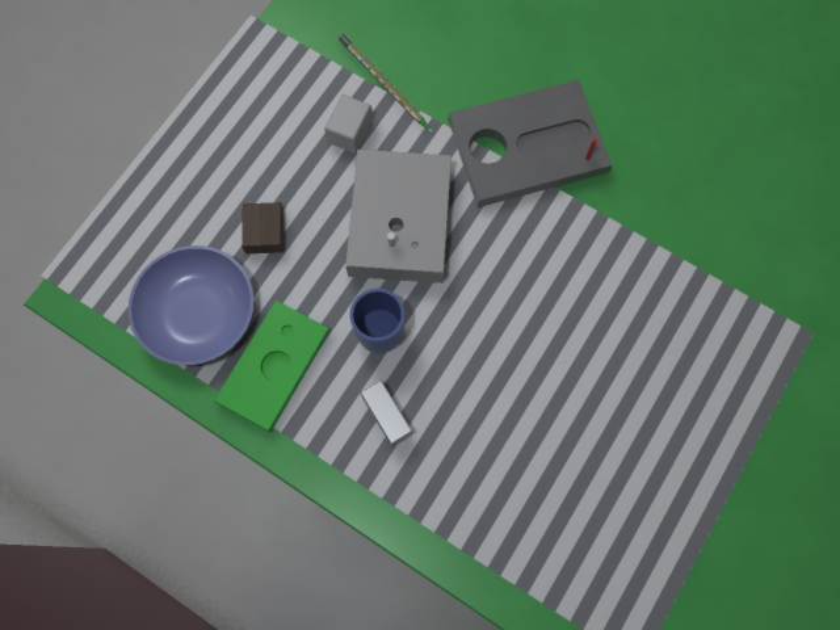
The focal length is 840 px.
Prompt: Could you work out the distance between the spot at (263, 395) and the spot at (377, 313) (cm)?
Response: About 12.5 cm

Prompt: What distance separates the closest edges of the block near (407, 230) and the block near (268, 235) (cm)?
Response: About 6.2 cm

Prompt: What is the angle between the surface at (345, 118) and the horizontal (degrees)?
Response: About 0 degrees

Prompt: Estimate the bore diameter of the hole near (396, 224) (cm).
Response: About 1.4 cm

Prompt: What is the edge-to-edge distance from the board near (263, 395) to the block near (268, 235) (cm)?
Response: About 5.0 cm

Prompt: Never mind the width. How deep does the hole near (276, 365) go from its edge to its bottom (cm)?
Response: About 0.6 cm

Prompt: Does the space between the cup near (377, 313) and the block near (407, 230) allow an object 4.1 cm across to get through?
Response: No

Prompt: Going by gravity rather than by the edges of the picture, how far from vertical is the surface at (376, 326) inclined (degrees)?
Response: About 90 degrees

